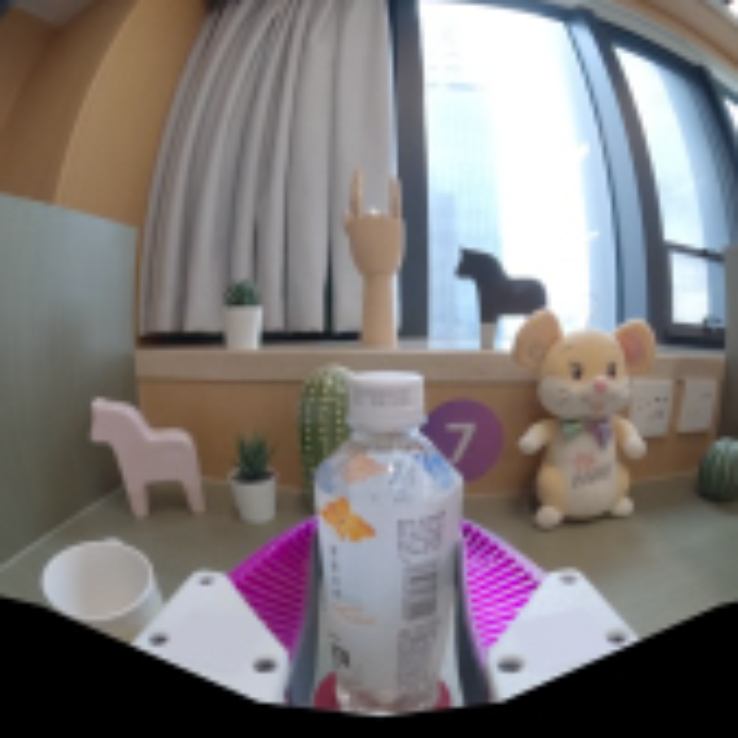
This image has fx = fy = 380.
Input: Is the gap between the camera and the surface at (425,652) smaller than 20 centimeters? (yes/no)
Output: yes
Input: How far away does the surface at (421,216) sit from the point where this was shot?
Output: 94.0 centimeters
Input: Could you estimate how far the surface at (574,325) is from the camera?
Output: 109.9 centimeters
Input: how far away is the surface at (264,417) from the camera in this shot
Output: 51.7 centimeters
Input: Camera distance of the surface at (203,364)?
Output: 51.5 centimeters
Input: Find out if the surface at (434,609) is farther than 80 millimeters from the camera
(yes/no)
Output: yes
